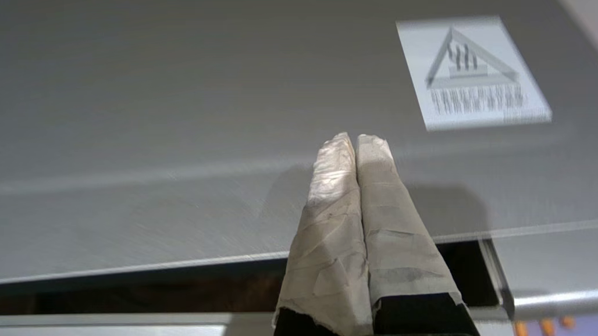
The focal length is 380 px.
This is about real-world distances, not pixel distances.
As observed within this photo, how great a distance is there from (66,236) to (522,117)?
21.3 cm

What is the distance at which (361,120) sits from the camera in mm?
187

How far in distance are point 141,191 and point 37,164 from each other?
0.182ft

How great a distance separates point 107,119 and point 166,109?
0.029 metres

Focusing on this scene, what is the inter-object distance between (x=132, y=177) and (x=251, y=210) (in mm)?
58

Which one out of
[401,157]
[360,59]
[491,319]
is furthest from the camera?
[360,59]

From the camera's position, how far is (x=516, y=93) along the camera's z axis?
19.1cm

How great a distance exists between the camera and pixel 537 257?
141mm

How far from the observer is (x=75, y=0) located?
0.885 ft

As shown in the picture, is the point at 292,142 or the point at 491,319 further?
the point at 292,142

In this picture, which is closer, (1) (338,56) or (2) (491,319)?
(2) (491,319)

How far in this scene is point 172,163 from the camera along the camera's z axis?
177 millimetres

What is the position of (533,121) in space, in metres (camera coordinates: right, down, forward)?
(0.115, -0.023, 0.180)

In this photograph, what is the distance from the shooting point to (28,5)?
0.268m

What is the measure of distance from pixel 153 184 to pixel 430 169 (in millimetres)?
123

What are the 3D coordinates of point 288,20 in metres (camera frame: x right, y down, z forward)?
(-0.007, -0.094, 0.242)

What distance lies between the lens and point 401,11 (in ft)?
0.787

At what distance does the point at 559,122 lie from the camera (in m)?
0.178

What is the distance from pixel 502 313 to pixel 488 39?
0.156 m

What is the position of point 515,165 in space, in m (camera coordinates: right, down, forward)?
(0.097, -0.001, 0.165)

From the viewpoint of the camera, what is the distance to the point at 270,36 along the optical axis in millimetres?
234

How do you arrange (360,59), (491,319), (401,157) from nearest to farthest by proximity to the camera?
(491,319), (401,157), (360,59)
